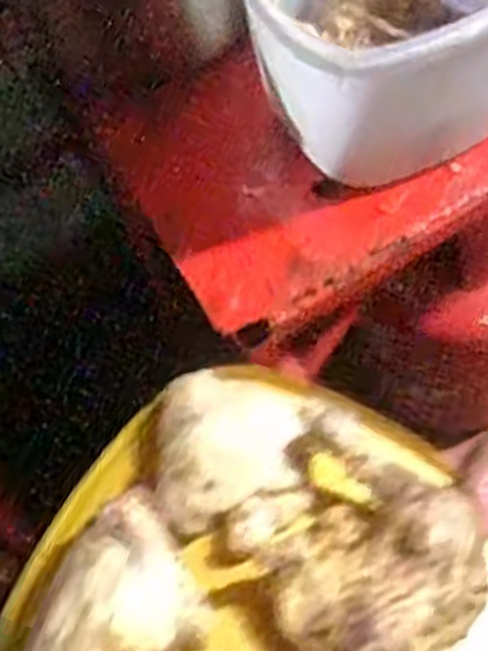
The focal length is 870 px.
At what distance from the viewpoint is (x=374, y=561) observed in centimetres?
42.3

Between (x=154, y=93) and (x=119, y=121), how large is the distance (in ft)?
0.165

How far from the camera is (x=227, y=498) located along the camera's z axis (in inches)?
17.29

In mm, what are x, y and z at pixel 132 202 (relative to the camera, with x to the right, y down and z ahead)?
(-121, -133, 933)

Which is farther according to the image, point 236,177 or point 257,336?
point 236,177

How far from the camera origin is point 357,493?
0.455 meters

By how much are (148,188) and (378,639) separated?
2.033 ft

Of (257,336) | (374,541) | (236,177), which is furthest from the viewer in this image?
(236,177)

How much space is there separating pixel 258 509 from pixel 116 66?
0.534 meters

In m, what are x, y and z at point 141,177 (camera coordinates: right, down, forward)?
(-0.109, -0.158, 0.918)

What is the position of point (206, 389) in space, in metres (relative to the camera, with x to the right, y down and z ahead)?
(-0.020, 0.032, 0.471)

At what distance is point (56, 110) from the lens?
2.858ft

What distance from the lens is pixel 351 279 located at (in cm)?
67.2

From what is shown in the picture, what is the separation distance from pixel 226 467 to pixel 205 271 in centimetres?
26.9

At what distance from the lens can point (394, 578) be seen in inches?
16.22

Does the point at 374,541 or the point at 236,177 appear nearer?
the point at 374,541

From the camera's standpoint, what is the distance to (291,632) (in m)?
0.418

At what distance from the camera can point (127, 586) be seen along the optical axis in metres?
0.406

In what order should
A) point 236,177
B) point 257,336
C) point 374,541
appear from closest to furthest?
point 374,541, point 257,336, point 236,177

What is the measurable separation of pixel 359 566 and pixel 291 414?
0.085m

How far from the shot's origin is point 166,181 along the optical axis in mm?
917

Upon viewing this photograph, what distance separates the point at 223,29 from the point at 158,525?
0.513m
